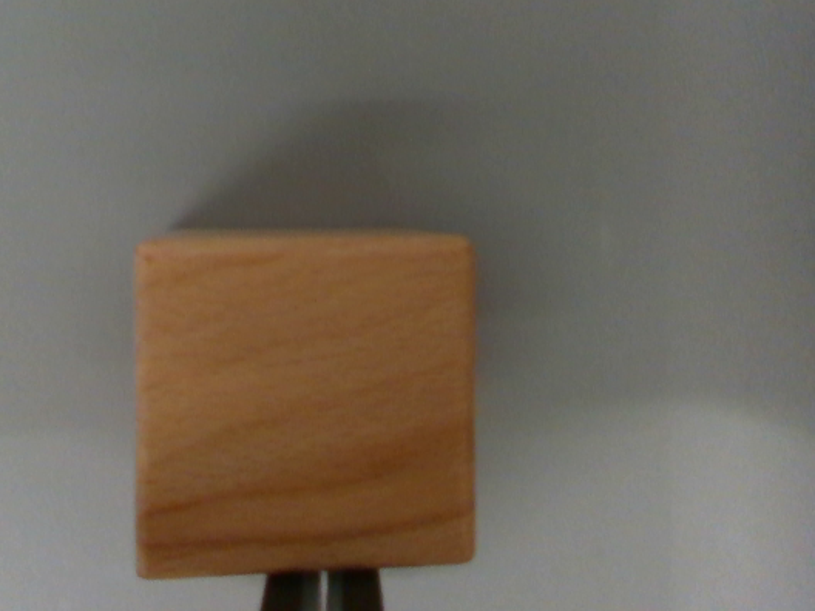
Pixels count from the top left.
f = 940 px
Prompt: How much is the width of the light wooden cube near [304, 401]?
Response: about 41 mm

